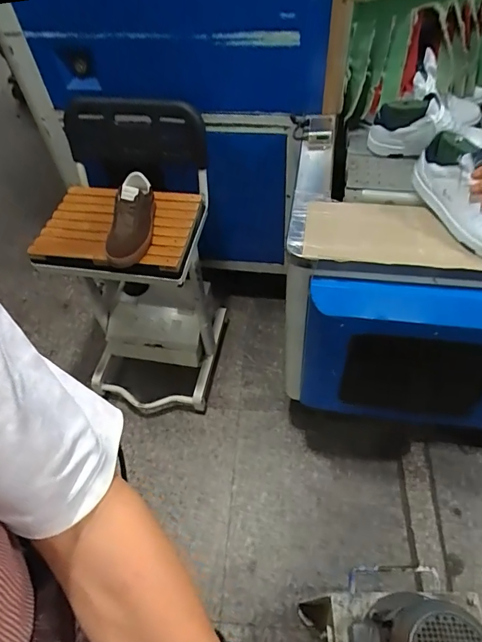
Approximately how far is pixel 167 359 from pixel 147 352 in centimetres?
7.7

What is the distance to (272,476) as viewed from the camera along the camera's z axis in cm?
132.2

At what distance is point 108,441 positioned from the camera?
1.159 feet

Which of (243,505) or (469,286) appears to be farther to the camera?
(243,505)

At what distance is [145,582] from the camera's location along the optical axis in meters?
0.306

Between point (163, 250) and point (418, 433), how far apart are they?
0.992 metres

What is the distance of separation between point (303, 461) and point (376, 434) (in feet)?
0.943

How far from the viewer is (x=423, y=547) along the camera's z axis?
3.958ft

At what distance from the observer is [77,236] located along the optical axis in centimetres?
108.9

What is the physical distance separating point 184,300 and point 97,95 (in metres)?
0.621

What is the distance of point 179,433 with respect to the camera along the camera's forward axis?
141.1cm

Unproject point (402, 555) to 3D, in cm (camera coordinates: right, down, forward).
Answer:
(44.7, 65.1, 121.6)

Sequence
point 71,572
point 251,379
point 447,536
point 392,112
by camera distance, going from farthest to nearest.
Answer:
1. point 251,379
2. point 447,536
3. point 392,112
4. point 71,572

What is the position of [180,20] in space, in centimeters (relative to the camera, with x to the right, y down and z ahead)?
(-14.0, -69.7, 101.6)

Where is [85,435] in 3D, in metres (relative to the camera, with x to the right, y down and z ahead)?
(-0.115, 0.085, 0.326)

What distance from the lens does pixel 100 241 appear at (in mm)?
1059

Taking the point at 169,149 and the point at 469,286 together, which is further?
the point at 169,149

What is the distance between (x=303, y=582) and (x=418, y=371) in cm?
65.8

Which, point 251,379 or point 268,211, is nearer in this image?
point 268,211

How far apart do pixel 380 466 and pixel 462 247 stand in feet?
2.493

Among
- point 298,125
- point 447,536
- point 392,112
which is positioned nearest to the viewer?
point 392,112

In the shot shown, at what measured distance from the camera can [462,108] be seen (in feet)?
3.480

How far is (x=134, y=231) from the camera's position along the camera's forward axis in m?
1.009
